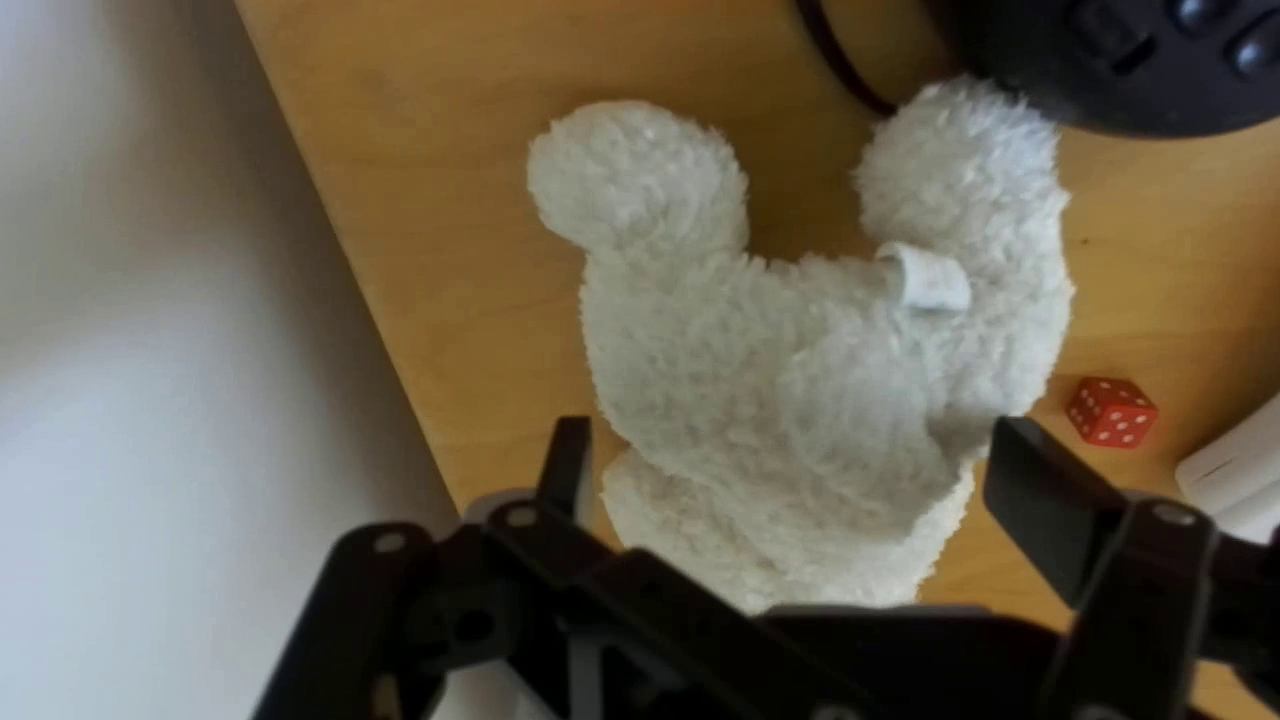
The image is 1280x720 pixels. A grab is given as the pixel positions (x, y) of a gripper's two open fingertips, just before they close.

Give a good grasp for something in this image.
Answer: [[1040, 398], [1166, 408]]

